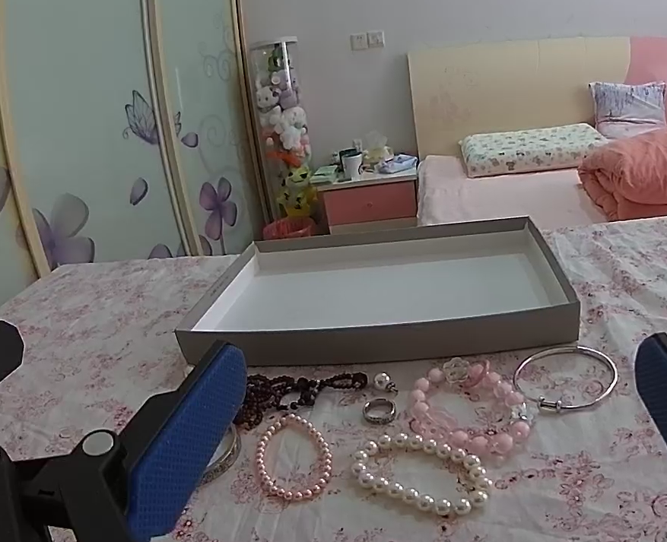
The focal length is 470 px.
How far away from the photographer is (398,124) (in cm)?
230.9

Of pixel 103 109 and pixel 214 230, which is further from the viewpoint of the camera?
pixel 214 230

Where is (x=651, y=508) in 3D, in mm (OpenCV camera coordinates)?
(144, 125, 170)

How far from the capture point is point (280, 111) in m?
2.198

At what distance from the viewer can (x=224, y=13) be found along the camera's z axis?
207.7 centimetres

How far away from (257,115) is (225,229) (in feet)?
2.342

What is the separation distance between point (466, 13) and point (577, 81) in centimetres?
66.7

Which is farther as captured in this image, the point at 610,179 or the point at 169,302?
the point at 610,179

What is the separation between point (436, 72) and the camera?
210.3 cm

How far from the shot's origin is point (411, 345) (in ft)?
1.098

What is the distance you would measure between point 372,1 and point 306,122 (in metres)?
0.719

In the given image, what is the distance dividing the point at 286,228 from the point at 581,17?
1854 millimetres

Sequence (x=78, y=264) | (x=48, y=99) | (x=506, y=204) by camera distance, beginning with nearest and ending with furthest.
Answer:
(x=78, y=264) < (x=48, y=99) < (x=506, y=204)

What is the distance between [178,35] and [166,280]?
1.519 m

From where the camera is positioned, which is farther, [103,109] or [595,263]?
[103,109]

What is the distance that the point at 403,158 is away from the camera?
2.209 metres

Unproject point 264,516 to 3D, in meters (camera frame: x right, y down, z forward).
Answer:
(-0.045, 0.136, 0.234)

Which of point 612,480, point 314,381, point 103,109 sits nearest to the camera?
point 612,480

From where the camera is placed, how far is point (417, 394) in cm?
29.4

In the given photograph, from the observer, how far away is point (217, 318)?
45.2cm

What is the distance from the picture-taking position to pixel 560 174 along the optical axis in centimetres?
167.2

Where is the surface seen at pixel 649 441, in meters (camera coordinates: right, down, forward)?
(0.168, 0.104, 0.208)

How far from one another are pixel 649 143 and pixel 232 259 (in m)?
1.209
